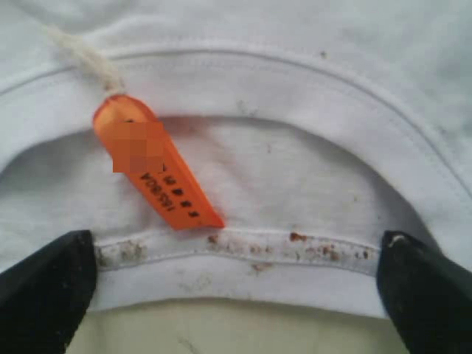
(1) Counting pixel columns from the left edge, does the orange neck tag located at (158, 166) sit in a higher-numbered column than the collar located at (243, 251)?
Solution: No
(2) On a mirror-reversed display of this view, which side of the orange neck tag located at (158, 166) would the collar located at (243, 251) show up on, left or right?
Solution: Left
